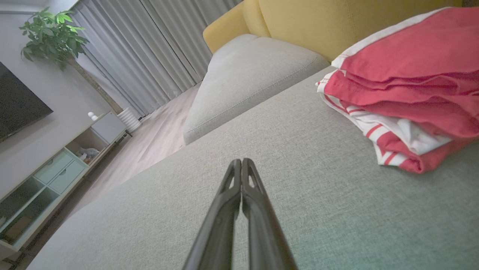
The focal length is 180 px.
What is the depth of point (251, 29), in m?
1.98
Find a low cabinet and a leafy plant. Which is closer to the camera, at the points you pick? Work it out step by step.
Low cabinet: pixel (56, 168), depth ≈ 176.1 cm
Leafy plant: pixel (52, 33), depth ≈ 225.7 cm
Depths: 176.1 < 225.7
Closer: low cabinet
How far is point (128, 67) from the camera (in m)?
3.30
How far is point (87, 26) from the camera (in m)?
2.91
